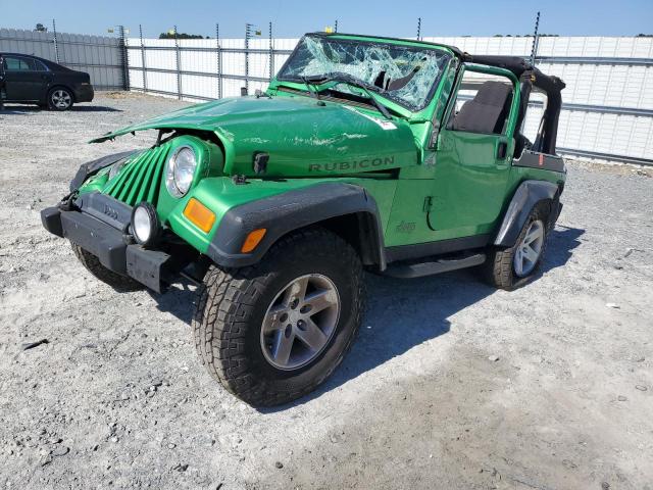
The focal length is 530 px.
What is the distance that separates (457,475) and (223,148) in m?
2.07

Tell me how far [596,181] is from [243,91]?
7.95 meters

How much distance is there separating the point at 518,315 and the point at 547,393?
114 centimetres

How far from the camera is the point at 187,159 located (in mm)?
2898

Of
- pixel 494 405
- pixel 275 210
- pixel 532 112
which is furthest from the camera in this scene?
pixel 532 112

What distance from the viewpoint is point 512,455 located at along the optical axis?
2756 millimetres

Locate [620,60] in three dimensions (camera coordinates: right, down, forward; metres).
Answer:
(6.33, -3.96, 11.46)

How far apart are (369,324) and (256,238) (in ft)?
5.64

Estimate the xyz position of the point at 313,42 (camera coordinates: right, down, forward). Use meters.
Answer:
(-0.11, -1.71, 4.50)

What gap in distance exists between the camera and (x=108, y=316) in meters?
3.78

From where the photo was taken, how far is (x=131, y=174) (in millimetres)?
3260

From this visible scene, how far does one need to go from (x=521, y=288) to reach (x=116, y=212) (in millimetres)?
3630

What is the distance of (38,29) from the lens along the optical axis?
22.9 metres

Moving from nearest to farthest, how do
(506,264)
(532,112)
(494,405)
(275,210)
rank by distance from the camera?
(275,210) < (494,405) < (506,264) < (532,112)

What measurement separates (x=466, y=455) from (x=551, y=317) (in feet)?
6.80

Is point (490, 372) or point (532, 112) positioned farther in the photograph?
point (532, 112)

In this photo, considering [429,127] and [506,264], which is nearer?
[429,127]

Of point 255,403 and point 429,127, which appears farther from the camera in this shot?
point 429,127

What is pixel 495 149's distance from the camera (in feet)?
14.0

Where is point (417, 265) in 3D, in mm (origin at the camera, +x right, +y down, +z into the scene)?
(667, 153, 3895)

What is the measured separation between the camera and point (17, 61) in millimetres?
14797

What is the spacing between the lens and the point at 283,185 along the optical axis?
9.38 ft

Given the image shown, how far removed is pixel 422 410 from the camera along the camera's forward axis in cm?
307
